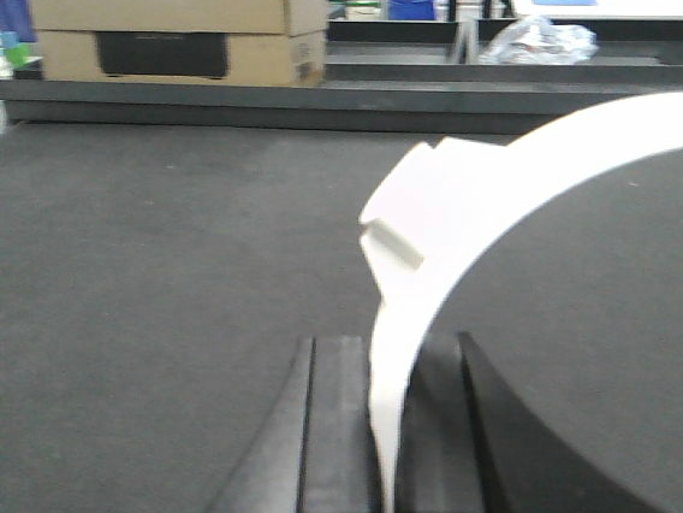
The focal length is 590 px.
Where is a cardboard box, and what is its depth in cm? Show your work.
Pixel: (159, 16)
Edges: (33, 16), (325, 16)
Size in the image = 325 - 33 = 292 px
True size ≈ 50.3 cm
Depth = focal length × true size / size in the image = 590 × 50.3 / 292 = 101.6 cm
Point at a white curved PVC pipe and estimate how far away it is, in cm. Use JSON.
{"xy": [450, 199], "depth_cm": 10.1}
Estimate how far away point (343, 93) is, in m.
0.986
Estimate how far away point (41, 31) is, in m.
1.042
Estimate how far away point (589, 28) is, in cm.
175.4
